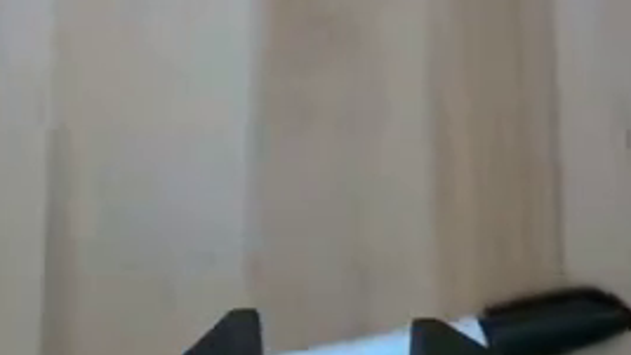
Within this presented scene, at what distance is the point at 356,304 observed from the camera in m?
0.176

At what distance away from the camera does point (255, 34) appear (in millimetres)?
183

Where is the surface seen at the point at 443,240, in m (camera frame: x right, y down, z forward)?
(0.030, 0.015, 0.182)

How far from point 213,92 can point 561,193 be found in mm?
87

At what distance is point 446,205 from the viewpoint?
0.183 meters

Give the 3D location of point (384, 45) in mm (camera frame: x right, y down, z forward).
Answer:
(16, -32, 187)

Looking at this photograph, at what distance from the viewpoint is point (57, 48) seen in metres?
0.176

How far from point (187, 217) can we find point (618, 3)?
0.119 m

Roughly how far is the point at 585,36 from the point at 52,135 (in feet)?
0.428

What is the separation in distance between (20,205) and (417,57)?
0.327 ft

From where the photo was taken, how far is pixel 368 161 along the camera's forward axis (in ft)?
0.597

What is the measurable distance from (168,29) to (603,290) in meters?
0.121

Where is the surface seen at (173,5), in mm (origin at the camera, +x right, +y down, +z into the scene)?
(-34, -41, 181)

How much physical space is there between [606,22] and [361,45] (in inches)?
2.44

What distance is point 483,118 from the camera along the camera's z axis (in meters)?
0.188

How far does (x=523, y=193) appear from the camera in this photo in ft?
0.611

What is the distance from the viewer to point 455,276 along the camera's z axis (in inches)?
7.11

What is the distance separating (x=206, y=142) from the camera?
0.582 ft
